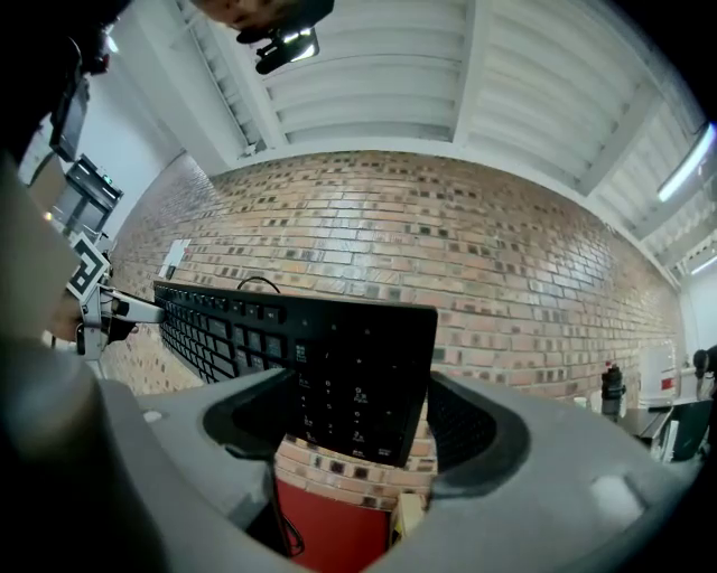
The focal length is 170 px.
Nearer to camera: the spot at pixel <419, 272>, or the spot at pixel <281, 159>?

spot at pixel <419, 272>

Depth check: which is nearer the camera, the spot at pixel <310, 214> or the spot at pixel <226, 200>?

spot at pixel <310, 214>

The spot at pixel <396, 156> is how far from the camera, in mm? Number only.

891

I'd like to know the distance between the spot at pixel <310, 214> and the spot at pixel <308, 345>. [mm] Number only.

804

